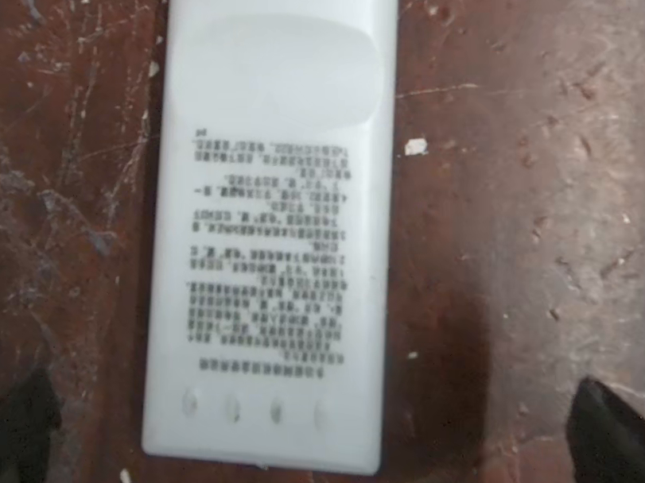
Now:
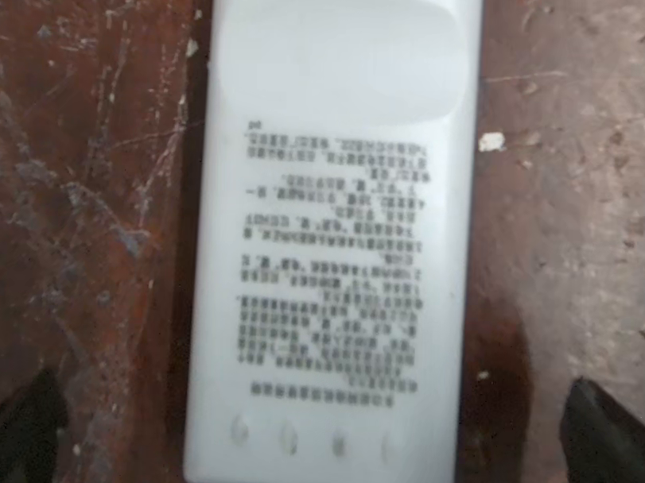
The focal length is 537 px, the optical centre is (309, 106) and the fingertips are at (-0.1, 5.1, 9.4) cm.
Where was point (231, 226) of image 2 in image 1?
[181, 221]
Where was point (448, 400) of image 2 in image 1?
[371, 370]
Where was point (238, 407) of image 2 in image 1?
[188, 381]
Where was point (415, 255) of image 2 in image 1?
[339, 242]
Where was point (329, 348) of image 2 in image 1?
[267, 326]
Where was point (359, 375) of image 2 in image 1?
[293, 350]
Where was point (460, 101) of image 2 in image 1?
[377, 109]
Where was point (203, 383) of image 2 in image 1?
[158, 361]
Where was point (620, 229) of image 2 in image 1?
[529, 221]
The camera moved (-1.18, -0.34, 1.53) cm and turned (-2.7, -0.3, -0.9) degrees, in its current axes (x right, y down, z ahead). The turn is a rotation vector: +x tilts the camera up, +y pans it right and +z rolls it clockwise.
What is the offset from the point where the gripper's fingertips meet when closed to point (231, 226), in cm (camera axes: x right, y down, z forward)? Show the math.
Match in image 1: (181, 221)
Lens distortion: small
Corrected for the turn = (181, 221) rotated by (2.7, 0.3, 0.9) degrees = (184, 193)
Parallax in x = 184 - 231 = -47 px
Pixels from centre = 184 - 309 = -125 px
Depth = (focal length × move right - pixels from centre × move ahead) / parallax = (537 × (-1.18) - (-125) × 1.53) / (-47) = (-633.66 - (-191.25)) / (-47) = -442.41 / (-47) = 9.4 cm
Right of the camera = (x - centre x) × depth / focal length = (231 - 309) × 9.4 / 537 = -1.4 cm
Down from the camera = (y - centre y) × depth / focal length = (226 - 106) × 9.4 / 537 = 2.1 cm
Offset = (right, down, depth) - fingertips = (-1.4, 2.1, 9.4) - (-0.1, 5.1, 9.4) = (-1.3, -3.0, 0.0) cm
Is that point where the fingertips would close? no
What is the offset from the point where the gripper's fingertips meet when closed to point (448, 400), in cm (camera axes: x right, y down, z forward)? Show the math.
Match in image 1: (371, 370)
Lens distortion: small
Corrected for the turn = (371, 370) rotated by (2.7, 0.3, 0.9) degrees = (369, 340)
Parallax in x = 369 - 448 = -79 px
Pixels from centre = 369 - 309 = 60 px
Depth = (focal length × move right - pixels from centre × move ahead) / parallax = (537 × (-1.18) - 60 × 1.53) / (-79) = (-633.66 - 91.8) / (-79) = -725.46 / (-79) = 9.2 cm
Right of the camera ≈ 2.4 cm
Down from the camera ≈ 4.7 cm
Offset = (right, down, depth) - fingertips = (2.4, 4.7, 9.2) - (-0.1, 5.1, 9.4) = (2.5, -0.4, -0.2) cm
Is that point where the fingertips would close? maybe
